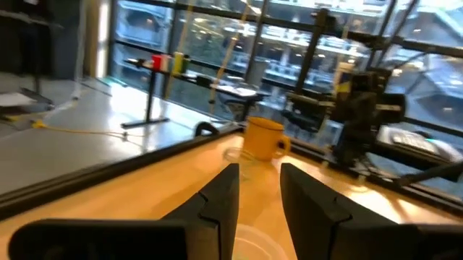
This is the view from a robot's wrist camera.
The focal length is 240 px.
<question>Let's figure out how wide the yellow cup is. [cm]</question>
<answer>Maybe 12.8 centimeters.</answer>
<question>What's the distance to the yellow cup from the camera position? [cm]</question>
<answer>Roughly 61.8 centimeters from the viewpoint.</answer>
